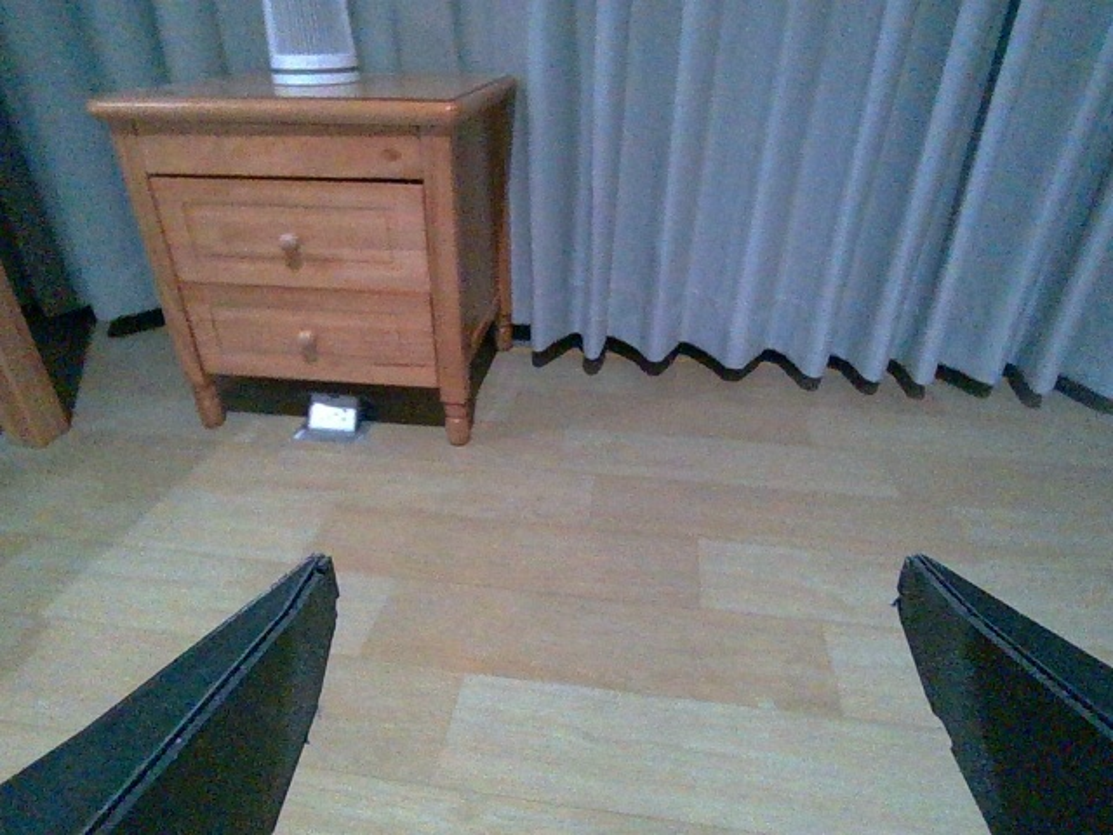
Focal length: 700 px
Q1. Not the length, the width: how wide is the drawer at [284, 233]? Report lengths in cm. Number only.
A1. 13.5

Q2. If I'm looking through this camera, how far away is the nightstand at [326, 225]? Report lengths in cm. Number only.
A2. 88.7

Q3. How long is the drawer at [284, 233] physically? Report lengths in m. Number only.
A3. 0.352

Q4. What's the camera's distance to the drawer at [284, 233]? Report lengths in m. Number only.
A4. 0.898

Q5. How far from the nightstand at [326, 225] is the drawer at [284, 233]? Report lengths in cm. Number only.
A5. 6.0

